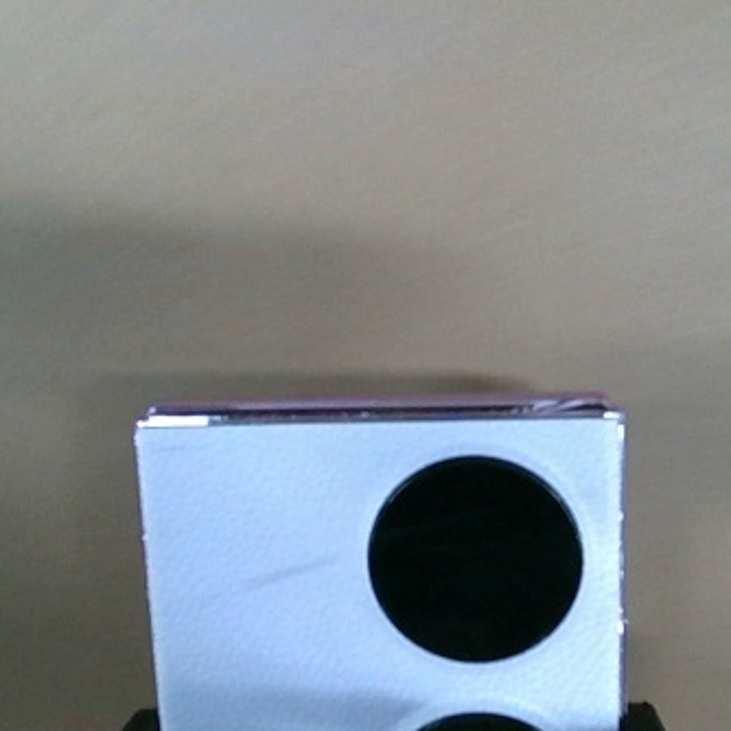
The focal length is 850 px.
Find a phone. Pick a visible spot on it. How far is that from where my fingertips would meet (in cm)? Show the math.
Where the fingertips would meet: at (396, 729), depth ≈ 16.4 cm
Phone: at (390, 620), depth ≈ 12.6 cm
Ahead = object depth - fingertip depth = 12.6 - 16.4 = -3.8 cm
Right of the fingertips ≈ 0.2 cm
Down from the fingertips ≈ -3.0 cm
Straight-line distance = √(ahead² + right² + down²) = √((-3.8)² + 0.2² + (-3.0)²) = 4.8 cm
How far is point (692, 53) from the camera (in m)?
0.148
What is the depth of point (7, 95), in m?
0.154
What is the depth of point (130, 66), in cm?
15.2
